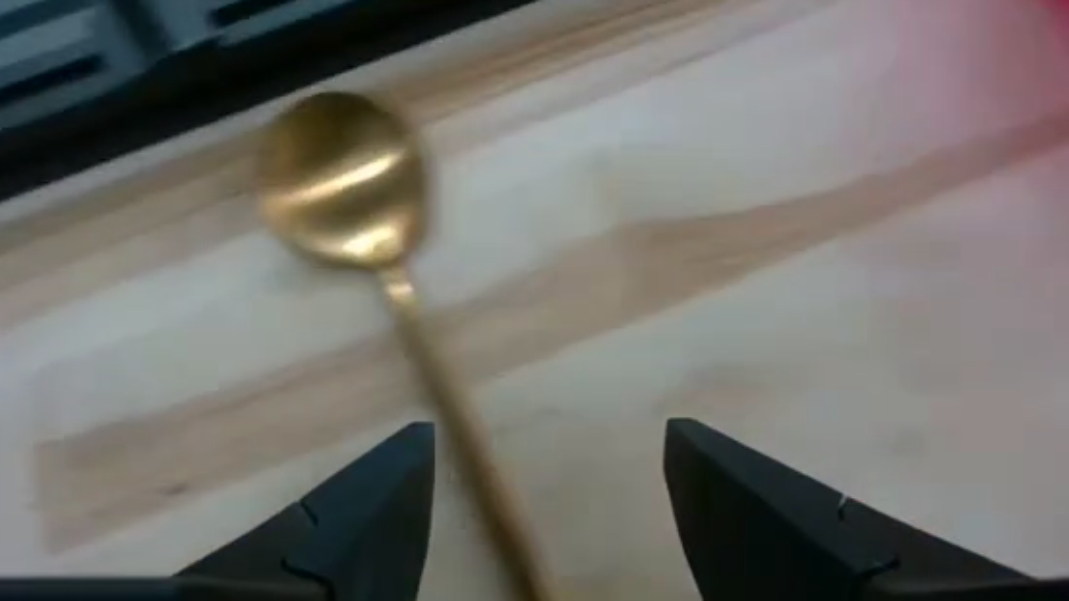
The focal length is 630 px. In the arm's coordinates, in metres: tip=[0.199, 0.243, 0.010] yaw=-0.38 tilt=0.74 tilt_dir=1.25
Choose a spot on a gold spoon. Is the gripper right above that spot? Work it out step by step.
Gold spoon: pixel (345, 182)
Where the gripper would land: (557, 472)
Gap right in the picture ~ -0.046 m
Gap up in the picture ~ 0.064 m
Picture right, in the arm's axes = (cos(yaw), sin(yaw)) = (cos(-0.38), sin(-0.38)) = (0.929, -0.371)
Picture up, in the arm's axes = (-sin(yaw), cos(yaw)) = (0.371, 0.929)
Move = gap right * picture right + gap up * picture up = -0.046 * (0.929, -0.371) + 0.064 * (0.371, 0.929) = (-0.019, 0.077) m
Goal = tip + move = (0.199, 0.243) + (-0.019, 0.077) = (0.180, 0.320) m
Distance to move = sqrt((-0.019)**2 + 0.077**2) = 0.079 m
Lined up (within 0.02 m)? 0.079 >= 0.02, so no
